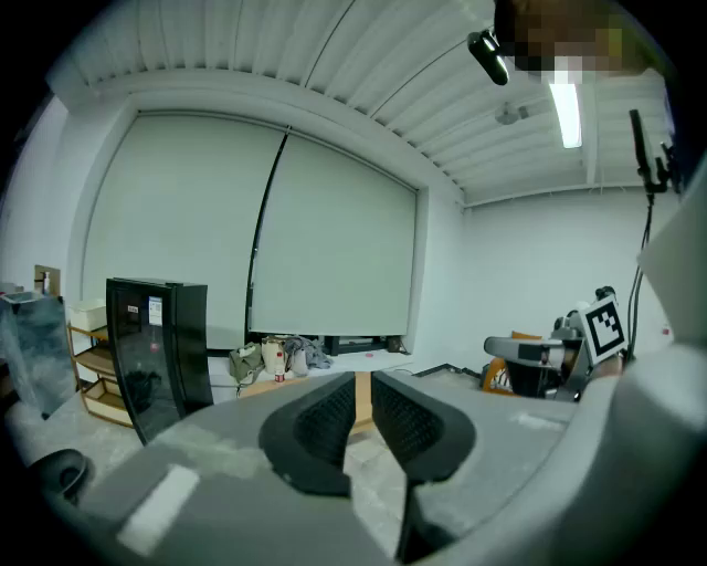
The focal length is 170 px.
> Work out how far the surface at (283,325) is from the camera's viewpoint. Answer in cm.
The depth is 141.6 centimeters.
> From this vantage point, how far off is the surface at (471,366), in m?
2.224 meters, roughly.
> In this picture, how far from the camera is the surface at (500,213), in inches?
Roughly 79.8 inches from the viewpoint.
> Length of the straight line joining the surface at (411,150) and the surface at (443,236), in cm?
Roughly 120.1 centimeters in a straight line.
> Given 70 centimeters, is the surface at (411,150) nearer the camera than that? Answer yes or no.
no
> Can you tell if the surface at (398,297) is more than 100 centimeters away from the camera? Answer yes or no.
yes
